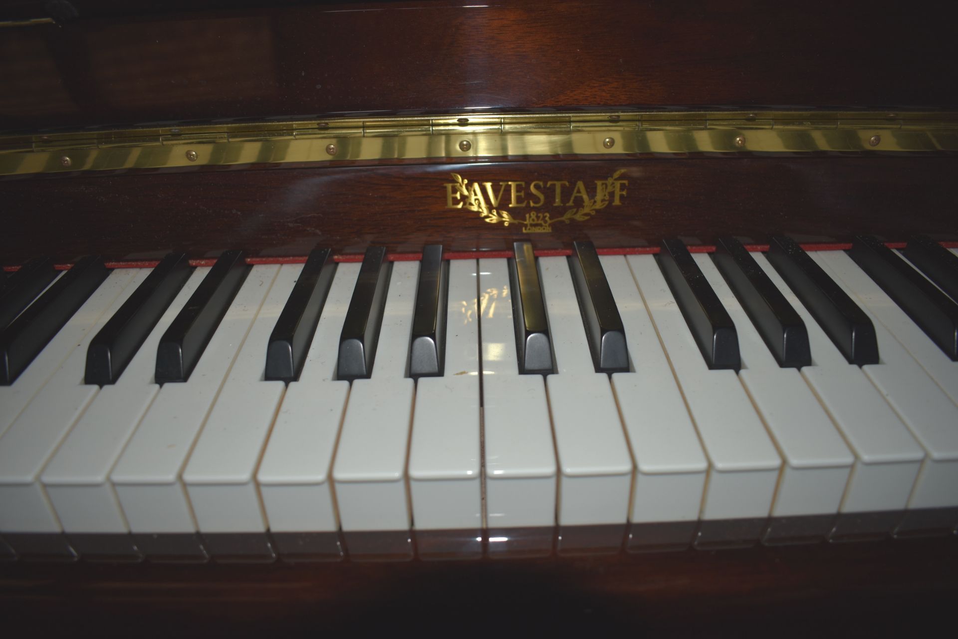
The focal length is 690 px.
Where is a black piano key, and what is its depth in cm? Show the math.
Location: (199, 318)
Opposite edges: (159, 383), (241, 251)
Size in the image = sqrt((241 - 159)^2 + (383 - 251)^2) = 155 px
Real size: about 5.7 cm
Depth = focal length * real size / size in the image = 690 * 5.7 / 155 = 25.4 cm
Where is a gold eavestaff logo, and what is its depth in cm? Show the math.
Location: (534, 200)
Opposite edges: (445, 200), (623, 196)
Size in the image = sqrt((623 - 445)^2 + (200 - 196)^2) = 178 px
Real size: about 7.3 cm
Depth = focal length * real size / size in the image = 690 * 7.3 / 178 = 28.3 cm
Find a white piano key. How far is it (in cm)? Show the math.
Location: (514, 417)
Opposite edges: (491, 259), (528, 526)
Size in the image = sqrt((528 - 491)^2 + (526 - 259)^2) = 270 px
Real size: about 8.4 cm
Depth = focal length * real size / size in the image = 690 * 8.4 / 270 = 21.5 cm
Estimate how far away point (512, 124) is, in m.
0.271
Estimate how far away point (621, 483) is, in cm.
20.6
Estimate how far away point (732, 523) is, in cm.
21.9
